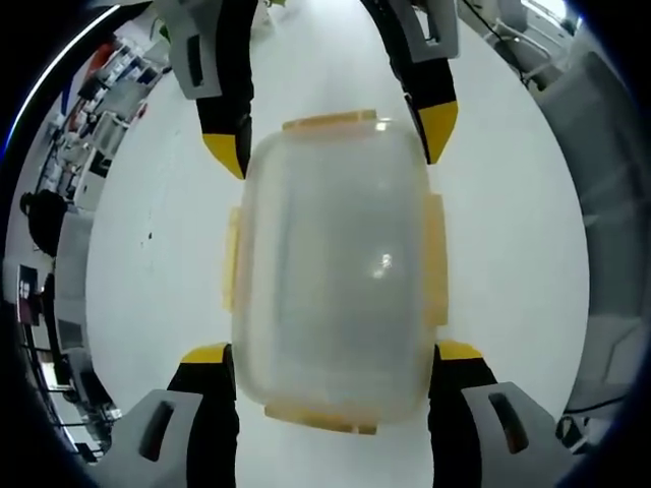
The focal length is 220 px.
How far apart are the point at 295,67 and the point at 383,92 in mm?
159

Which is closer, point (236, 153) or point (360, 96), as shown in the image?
point (236, 153)

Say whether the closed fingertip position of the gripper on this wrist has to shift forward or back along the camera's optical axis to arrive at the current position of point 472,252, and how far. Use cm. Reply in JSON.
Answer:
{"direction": "forward", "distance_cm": 2.4}

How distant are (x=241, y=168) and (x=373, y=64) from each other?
245 millimetres

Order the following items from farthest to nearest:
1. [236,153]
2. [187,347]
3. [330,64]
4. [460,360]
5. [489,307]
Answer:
[330,64] → [187,347] → [489,307] → [236,153] → [460,360]

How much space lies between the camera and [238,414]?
16.3 centimetres

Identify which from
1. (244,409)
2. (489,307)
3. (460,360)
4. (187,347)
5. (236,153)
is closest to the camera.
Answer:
(460,360)

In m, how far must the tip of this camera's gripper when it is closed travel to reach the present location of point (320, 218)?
0.092

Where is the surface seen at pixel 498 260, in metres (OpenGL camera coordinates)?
(0.140, -0.013, -0.140)

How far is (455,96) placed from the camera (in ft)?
0.230

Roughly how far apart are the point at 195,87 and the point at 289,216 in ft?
0.415

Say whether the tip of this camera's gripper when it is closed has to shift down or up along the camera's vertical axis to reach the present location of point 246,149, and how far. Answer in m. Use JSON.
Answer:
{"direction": "up", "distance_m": 0.108}

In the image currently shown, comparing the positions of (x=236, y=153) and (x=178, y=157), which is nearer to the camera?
(x=236, y=153)

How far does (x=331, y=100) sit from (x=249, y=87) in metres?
0.162

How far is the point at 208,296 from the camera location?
0.196 m

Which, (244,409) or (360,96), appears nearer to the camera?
(244,409)

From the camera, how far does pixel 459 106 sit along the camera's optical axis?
17.4 cm

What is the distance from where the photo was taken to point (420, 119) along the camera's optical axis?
0.087m

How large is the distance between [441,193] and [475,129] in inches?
3.79

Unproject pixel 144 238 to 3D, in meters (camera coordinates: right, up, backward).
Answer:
(-0.299, 0.010, -0.251)

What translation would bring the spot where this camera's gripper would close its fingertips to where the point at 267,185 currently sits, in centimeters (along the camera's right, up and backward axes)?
(-5.4, 10.3, -5.7)

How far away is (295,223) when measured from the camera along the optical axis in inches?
7.07

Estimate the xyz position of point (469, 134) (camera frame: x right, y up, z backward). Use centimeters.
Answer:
(14.1, 11.2, -16.6)

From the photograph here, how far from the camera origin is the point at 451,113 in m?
0.079

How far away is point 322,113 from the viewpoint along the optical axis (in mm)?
209

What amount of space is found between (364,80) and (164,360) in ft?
1.490

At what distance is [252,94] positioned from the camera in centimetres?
8.9
